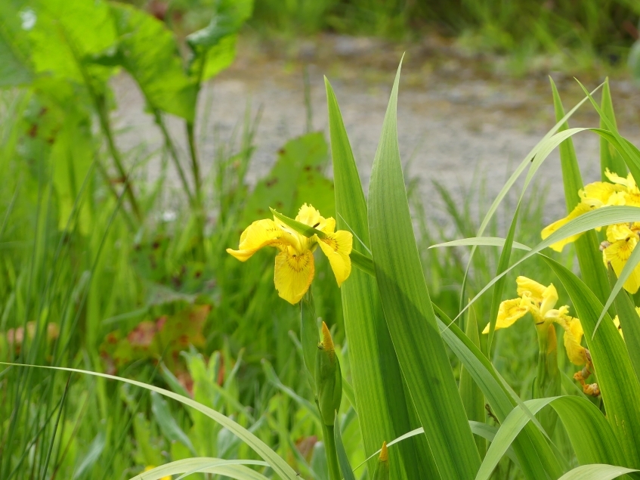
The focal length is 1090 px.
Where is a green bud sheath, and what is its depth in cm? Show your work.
Position in the image: (328, 378)
Edges: (326, 323), (330, 425)
Apparent span = sqrt((330 - 326)**2 + (425 - 323)**2) = 102 px
Physical span ~ 6.4 cm
Distance = focal length * physical span / apparent span = 1090 * 6.4 / 102 = 68.4 cm
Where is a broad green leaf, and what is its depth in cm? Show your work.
Position in the image: (572, 199)
Edges: (549, 77), (601, 301)
Apparent span = sqrt((601 - 549)**2 + (301 - 77)**2) = 230 px
Physical span ~ 17.6 cm
Distance = focal length * physical span / apparent span = 1090 * 17.6 / 230 = 83.4 cm
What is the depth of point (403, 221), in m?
0.695
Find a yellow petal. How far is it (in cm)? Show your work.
Position in the image: (258, 239)
Edges: (227, 252), (279, 227)
Apparent span = sqrt((279 - 227)**2 + (252 - 227)**2) = 58 px
Physical span ~ 3.6 cm
Distance = focal length * physical span / apparent span = 1090 * 3.6 / 58 = 67.7 cm
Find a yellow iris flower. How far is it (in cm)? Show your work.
Position in the image: (298, 250)
Edges: (227, 249), (349, 253)
Apparent span = sqrt((349 - 227)**2 + (253 - 249)**2) = 122 px
Physical span ~ 7.7 cm
Distance = focal length * physical span / apparent span = 1090 * 7.7 / 122 = 68.8 cm
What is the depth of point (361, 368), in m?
0.745
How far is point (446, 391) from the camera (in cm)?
70.1
